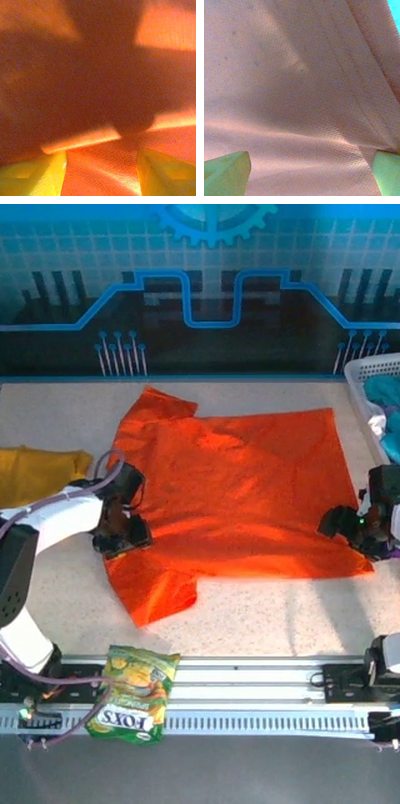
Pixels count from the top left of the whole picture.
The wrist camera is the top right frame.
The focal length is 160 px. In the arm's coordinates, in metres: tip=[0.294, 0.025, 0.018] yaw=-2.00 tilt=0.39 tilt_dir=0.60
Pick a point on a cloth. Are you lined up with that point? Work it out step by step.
Cloth: at (301, 81)
Spot straight below the gripper: (317, 150)
Gap right in the image ≈ -0.009 m
Gap up in the image ≈ 0.043 m
Image right, in the arm's axes = (cos(yaw), sin(yaw)) = (cos(-2.00), sin(-2.00)) = (-0.416, -0.909)
Image up, in the arm's axes = (-sin(yaw), cos(yaw)) = (0.909, -0.416)
Move = gap right × image right + gap up × image up = -0.009 × (-0.416, -0.909) + 0.043 × (0.909, -0.416) = (0.043, -0.010) m
Target = tip + move = (0.294, 0.025) + (0.043, -0.010) = (0.337, 0.015) m
Length of the move = √(0.043² + (-0.010)²) = 0.044 m
Lined up (within 0.02 m)? 0.044 ≥ 0.02, so no
